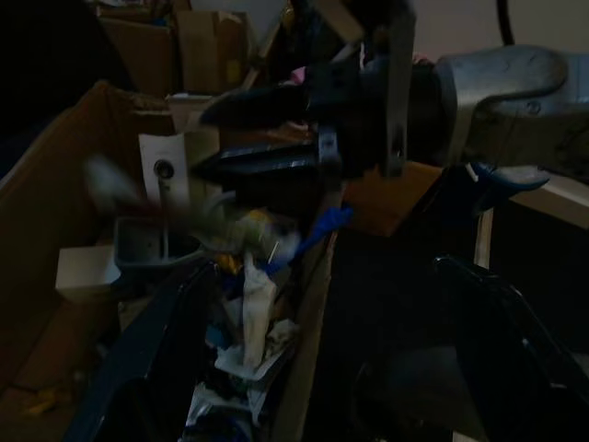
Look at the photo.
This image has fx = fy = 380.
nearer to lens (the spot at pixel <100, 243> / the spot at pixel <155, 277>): The spot at pixel <155, 277>
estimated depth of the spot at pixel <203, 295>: 9.3 cm
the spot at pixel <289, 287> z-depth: 42.4 cm
